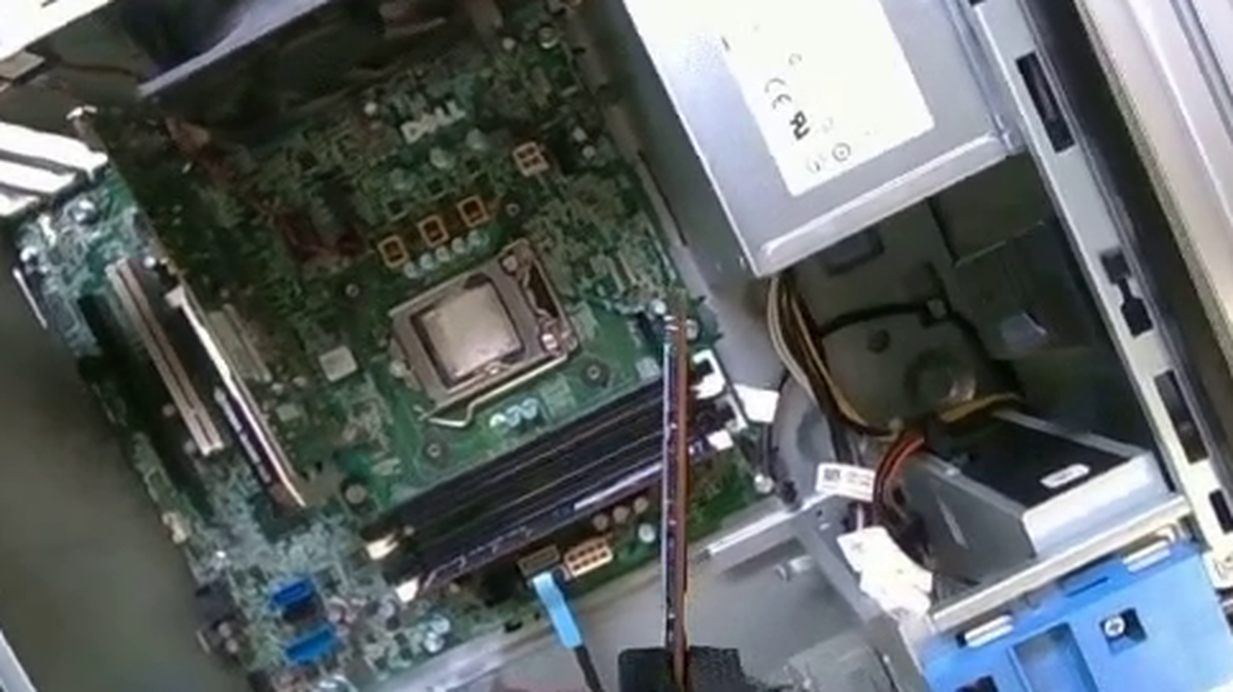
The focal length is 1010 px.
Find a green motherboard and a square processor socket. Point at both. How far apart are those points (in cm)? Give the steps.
Green motherboard: at (425, 274), depth ≈ 41.8 cm
Square processor socket: at (486, 330), depth ≈ 41.7 cm
Gap in the image plane ≈ 3.5 cm
Depth gap = 41.8 - 41.7 = 0.1 cm
Straight-line distance = sqrt(gap in the image plane^2 + depth gap^2) = sqrt(3.5^2 + 0.1^2) = 3.5 cm
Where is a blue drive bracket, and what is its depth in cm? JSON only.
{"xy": [1116, 644], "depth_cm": 27.9}
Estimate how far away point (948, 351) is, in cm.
43.0
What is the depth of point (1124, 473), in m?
0.280
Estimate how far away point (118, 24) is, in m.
0.275
